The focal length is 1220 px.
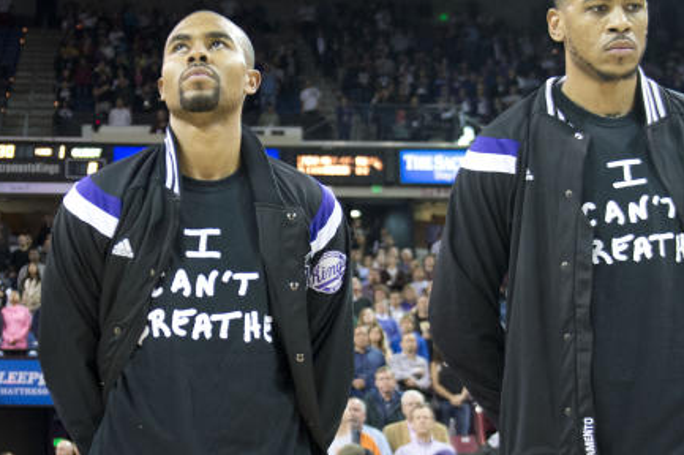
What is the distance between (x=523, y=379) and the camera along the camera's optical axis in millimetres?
2899

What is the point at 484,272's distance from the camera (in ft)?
10.3

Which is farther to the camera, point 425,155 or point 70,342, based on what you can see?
point 425,155

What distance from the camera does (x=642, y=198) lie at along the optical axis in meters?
3.03

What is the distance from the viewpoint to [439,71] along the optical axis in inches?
1148

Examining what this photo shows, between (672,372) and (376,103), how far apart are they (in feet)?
74.8

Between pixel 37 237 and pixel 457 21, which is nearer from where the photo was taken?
pixel 37 237

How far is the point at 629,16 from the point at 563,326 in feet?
2.65

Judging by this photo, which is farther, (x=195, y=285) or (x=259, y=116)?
(x=259, y=116)

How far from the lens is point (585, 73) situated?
3.19m

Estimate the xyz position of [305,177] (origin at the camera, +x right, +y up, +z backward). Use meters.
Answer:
(-0.09, 0.12, -3.04)

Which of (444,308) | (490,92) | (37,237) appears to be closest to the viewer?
(444,308)

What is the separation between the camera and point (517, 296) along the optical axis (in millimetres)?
2983

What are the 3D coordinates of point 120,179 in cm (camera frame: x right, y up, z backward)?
(-53, 12, -291)

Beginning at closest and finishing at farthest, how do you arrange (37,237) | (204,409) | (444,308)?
(204,409) < (444,308) < (37,237)

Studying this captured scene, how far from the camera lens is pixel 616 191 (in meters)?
3.05

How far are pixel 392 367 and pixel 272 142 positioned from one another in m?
10.8

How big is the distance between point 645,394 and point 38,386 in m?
13.4

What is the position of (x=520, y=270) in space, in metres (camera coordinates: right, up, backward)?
(0.42, -0.11, -2.99)

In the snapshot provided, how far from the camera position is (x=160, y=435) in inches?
103

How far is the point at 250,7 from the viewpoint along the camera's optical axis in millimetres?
31334

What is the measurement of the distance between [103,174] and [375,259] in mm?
17433

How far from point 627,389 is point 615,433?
0.11 metres
